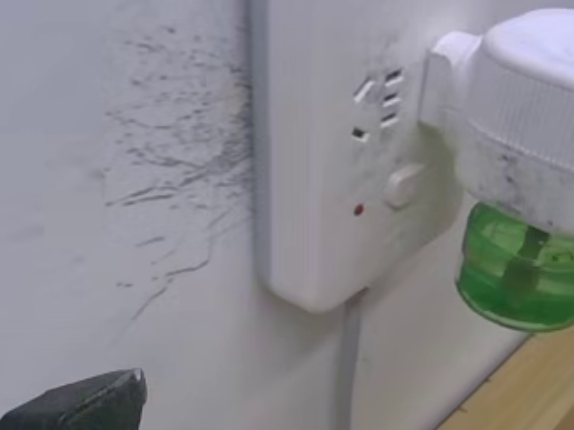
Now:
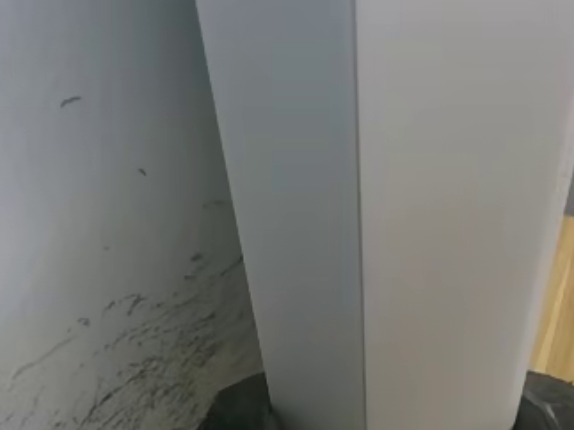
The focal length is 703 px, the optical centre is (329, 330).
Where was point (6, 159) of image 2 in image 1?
out of view
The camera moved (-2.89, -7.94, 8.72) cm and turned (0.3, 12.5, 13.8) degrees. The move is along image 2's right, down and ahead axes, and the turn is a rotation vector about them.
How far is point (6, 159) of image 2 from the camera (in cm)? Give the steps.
Same point in image 1: out of view, so can't triangulate
Depth by eye ≈ 6.8 cm
